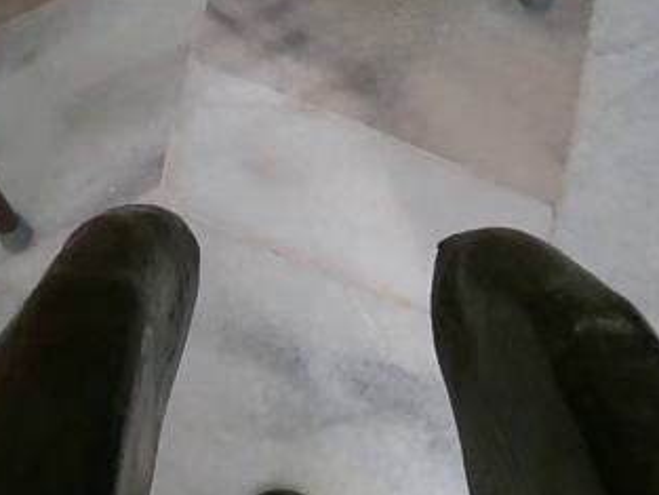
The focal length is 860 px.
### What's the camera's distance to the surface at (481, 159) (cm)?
About 69.7 centimetres from the camera.

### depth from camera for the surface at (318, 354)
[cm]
About 66.5 centimetres.

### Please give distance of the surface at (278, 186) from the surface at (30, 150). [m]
Around 0.210 metres, point to point.

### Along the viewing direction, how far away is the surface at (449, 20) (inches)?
Around 28.0 inches.

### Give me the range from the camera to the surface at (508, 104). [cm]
Somewhere near 70.5 centimetres.

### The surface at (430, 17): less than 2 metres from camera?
yes

